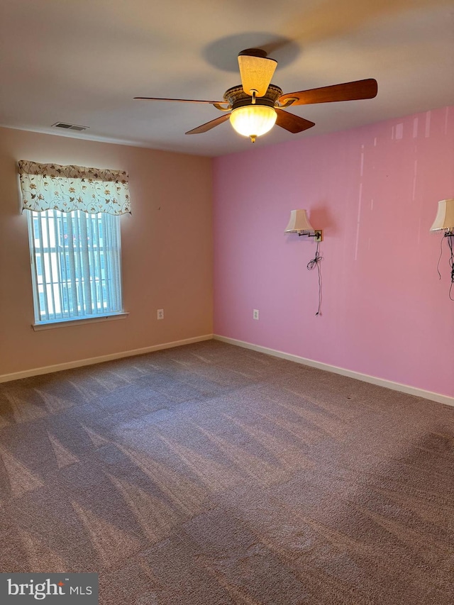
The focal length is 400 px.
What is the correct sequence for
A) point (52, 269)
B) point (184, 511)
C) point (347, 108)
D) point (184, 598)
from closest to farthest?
1. point (184, 598)
2. point (184, 511)
3. point (347, 108)
4. point (52, 269)

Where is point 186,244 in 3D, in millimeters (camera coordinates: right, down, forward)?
(-496, -720, 4945)

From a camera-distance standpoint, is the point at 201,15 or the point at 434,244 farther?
the point at 434,244

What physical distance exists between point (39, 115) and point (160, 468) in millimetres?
2844

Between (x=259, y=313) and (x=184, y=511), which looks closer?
(x=184, y=511)

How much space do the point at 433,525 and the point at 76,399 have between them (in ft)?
8.91

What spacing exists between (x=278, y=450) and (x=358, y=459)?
1.63ft

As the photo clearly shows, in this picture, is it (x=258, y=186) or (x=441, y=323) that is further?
(x=258, y=186)

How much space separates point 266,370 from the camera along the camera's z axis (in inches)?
162

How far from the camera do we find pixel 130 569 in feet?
5.49

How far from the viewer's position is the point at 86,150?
158 inches

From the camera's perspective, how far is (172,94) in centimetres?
273

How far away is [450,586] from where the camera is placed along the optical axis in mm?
1593

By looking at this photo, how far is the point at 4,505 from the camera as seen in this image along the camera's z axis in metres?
2.06

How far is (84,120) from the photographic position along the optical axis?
11.0 ft

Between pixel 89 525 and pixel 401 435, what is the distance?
206 centimetres

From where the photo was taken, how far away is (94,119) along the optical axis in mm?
3311

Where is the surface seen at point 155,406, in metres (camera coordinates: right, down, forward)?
(-0.58, 0.85, 3.26)

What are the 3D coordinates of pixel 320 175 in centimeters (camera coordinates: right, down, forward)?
(92, -124, 391)

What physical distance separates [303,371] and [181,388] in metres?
1.27

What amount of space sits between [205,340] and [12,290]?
242 cm

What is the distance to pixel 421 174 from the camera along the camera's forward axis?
10.5 feet

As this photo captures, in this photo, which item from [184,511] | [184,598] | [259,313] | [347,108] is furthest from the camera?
[259,313]
